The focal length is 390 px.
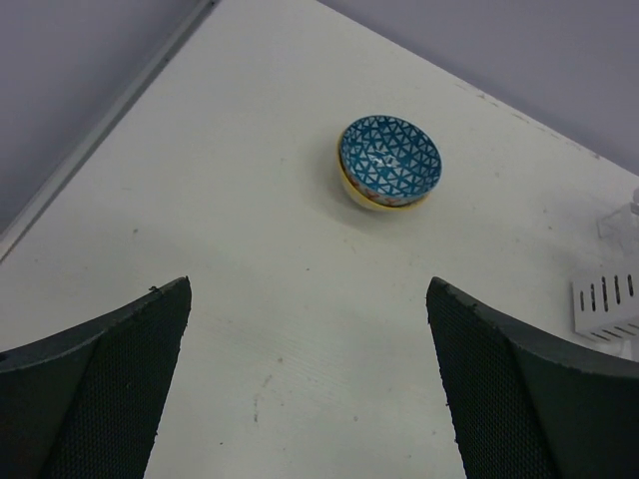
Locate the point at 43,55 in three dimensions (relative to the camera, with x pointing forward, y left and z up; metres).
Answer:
(0.354, 0.260, 0.172)

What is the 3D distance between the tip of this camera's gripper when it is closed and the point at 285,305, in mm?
259

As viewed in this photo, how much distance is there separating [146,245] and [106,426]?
31.8 centimetres

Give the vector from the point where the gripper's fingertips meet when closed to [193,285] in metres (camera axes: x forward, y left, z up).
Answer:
(0.234, 0.122, -0.018)

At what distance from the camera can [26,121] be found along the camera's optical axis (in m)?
0.365

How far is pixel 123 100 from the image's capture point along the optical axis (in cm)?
45.4

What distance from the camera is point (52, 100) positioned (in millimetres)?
386

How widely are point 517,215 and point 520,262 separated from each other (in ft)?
0.249

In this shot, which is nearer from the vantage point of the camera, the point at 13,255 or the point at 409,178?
the point at 13,255

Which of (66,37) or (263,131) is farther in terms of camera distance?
(263,131)

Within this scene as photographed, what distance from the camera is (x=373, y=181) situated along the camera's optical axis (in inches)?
18.62

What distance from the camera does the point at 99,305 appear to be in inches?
13.77

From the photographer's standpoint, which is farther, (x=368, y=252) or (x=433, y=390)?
(x=368, y=252)

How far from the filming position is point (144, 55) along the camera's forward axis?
0.499 m

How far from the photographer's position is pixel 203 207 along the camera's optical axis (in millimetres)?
417

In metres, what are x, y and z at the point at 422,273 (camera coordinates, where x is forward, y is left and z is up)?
(0.467, -0.116, -0.038)

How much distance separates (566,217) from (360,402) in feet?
1.419

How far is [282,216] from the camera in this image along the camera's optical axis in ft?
1.447

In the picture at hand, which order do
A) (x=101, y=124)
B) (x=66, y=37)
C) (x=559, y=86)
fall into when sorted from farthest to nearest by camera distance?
(x=559, y=86)
(x=101, y=124)
(x=66, y=37)

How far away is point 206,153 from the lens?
1.459 ft

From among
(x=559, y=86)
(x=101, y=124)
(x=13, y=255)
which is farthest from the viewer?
(x=559, y=86)

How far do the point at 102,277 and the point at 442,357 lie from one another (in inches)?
13.29

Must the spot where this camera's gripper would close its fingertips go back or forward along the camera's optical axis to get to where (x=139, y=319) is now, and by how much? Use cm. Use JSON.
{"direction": "back", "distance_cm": 3.8}

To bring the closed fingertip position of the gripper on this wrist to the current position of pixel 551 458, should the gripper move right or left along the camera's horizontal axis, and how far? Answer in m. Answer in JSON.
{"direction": "right", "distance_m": 0.050}

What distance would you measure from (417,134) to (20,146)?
16.31 inches

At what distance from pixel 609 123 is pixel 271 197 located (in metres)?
0.583

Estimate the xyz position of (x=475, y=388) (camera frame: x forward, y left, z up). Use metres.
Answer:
(0.102, -0.040, -0.039)
